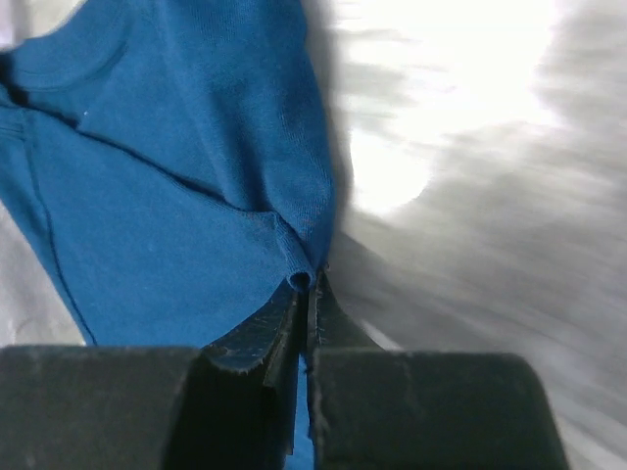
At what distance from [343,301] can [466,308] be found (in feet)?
0.148

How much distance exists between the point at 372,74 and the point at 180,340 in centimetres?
17.1

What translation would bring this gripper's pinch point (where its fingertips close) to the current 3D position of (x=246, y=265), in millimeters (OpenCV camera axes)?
(-26, -5, 11)

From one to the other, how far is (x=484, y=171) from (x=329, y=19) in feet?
0.203

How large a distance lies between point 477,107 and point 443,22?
0.023 metres

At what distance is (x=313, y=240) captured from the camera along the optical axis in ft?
0.440

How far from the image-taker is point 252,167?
0.463 feet

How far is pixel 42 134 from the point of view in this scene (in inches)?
8.79

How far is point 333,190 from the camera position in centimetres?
12.9

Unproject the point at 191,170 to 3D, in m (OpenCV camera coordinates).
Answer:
(-0.056, -0.027, 0.165)

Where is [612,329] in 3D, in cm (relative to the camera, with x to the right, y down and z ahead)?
(7.6, 2.5, 9.9)

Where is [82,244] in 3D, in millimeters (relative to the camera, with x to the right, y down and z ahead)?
(-150, 7, 240)

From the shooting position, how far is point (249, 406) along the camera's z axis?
0.168 ft

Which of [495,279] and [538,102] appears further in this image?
[495,279]

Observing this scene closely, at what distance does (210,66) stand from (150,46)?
4.3 centimetres

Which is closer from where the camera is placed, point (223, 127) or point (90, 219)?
point (223, 127)

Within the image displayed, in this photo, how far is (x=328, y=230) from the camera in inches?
5.31

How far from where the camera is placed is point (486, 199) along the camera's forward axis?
105 mm

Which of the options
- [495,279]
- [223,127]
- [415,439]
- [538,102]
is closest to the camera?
[415,439]

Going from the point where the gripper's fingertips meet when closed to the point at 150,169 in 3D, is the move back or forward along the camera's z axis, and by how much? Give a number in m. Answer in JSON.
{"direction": "forward", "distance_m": 0.029}

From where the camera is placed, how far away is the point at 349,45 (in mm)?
110

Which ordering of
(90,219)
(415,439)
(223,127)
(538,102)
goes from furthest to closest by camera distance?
(90,219), (223,127), (538,102), (415,439)

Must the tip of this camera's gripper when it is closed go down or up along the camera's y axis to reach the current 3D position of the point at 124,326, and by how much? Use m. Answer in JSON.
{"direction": "down", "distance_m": 0.040}

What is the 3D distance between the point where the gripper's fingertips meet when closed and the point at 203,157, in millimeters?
66

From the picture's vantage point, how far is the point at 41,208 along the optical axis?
256 mm

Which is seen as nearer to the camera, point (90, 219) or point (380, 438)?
point (380, 438)

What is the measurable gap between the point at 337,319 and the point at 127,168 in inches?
5.74
